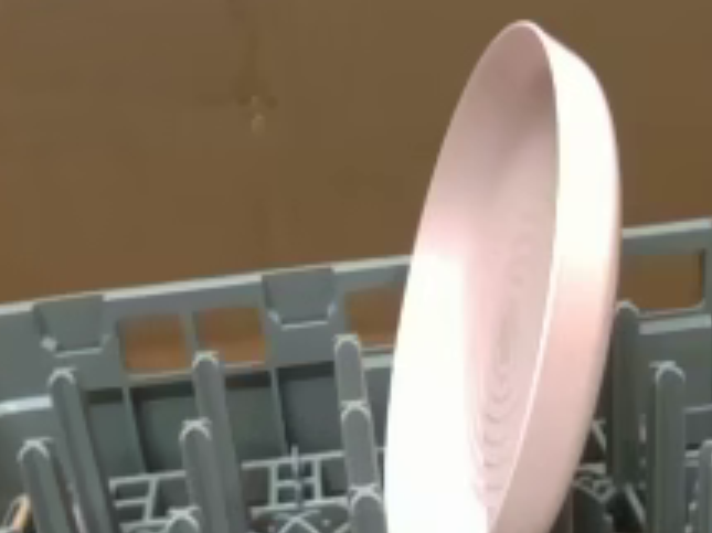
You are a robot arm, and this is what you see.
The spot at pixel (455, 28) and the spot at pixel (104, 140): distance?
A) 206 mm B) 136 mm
A

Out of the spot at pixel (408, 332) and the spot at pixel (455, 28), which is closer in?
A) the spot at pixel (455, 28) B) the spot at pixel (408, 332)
B

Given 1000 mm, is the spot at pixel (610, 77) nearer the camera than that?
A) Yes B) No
A

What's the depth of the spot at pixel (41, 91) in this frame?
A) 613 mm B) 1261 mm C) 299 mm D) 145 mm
A

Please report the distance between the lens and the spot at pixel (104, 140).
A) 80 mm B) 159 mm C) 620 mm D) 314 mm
C

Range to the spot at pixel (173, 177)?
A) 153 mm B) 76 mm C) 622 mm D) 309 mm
C

